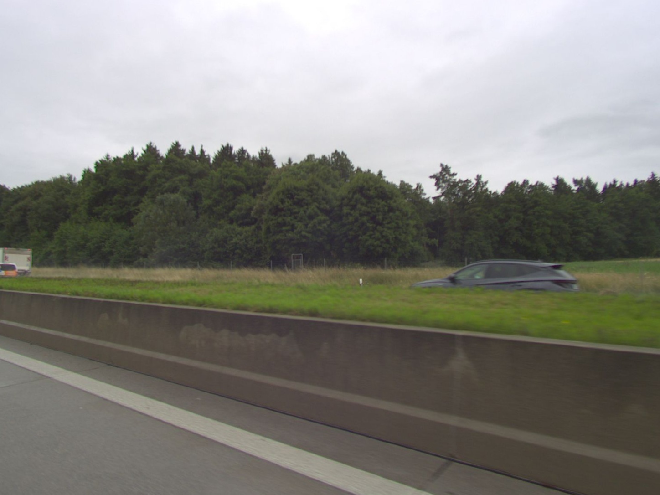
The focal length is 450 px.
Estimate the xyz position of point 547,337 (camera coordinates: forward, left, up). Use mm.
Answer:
(3492, -1605, -650)

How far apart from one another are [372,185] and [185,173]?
45567 millimetres

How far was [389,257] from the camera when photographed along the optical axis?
1639 inches

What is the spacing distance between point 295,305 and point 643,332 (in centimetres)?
339

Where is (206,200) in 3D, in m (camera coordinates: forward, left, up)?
(68.33, 18.90, 6.97)

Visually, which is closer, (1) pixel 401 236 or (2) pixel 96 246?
(1) pixel 401 236

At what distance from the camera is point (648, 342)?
3.07 m

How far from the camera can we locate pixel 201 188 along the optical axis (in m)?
72.7

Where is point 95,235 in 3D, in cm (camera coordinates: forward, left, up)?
(7320, 3905, 194)

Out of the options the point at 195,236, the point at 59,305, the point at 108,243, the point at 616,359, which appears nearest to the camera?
the point at 616,359

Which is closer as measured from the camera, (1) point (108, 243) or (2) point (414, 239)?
(2) point (414, 239)

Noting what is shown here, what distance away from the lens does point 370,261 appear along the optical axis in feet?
142

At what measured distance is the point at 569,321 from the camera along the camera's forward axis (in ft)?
13.0

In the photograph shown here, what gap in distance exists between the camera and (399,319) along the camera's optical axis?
162 inches

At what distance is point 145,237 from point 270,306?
6196 centimetres

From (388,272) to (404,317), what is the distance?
27.6m

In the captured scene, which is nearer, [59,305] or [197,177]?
[59,305]

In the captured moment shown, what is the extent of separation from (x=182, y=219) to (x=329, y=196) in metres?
29.1

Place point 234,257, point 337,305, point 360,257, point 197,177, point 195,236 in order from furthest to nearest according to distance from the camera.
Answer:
point 197,177, point 195,236, point 234,257, point 360,257, point 337,305

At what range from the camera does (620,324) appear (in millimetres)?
3789

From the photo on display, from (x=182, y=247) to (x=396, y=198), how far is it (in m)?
32.8

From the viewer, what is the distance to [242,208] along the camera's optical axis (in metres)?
63.4

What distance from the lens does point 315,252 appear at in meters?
42.5
